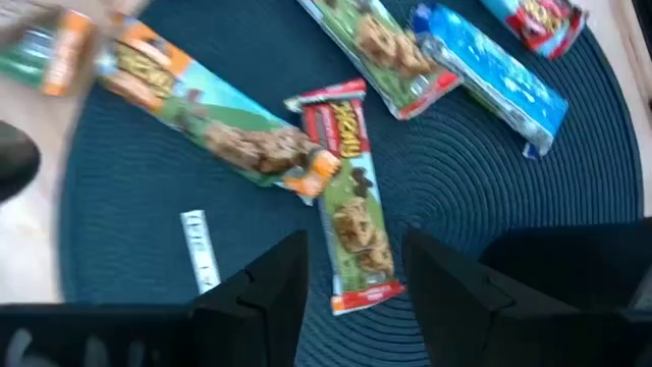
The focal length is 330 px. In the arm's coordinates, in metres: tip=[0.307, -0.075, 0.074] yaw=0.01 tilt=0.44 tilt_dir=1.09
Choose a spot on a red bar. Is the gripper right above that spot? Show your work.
Red bar: at (351, 199)
Where the gripper would land: (318, 227)
Offset right in the image ≈ 0.017 m
Offset up in the image ≈ 0.015 m
Image right, in the arm's axes = (cos(yaw), sin(yaw)) = (cos(0.01), sin(0.01)) = (1.000, 0.010)
Image up, in the arm's axes = (-sin(yaw), cos(yaw)) = (-0.010, 1.000)
Move = offset right × image right + offset up × image up = 0.017 × (1.000, 0.010) + 0.015 × (-0.010, 1.000) = (0.017, 0.015) m
Goal = tip + move = (0.307, -0.075) + (0.017, 0.015) = (0.324, -0.060) m
Distance to move = √(0.017² + 0.015²) = 0.023 m
Lined up (within 0.02 m)? 0.023 ≥ 0.02, so no
